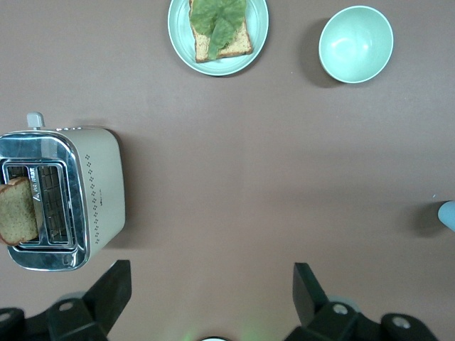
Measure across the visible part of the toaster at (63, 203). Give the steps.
True size ≈ 25.7 cm
Edge pixels: (57, 129), (69, 270)
Apparent size = √((69 - 57)² + (270 - 129)²) = 142 px
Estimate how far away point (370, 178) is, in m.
0.608
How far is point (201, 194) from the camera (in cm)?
63.4
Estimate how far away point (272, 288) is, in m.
0.672
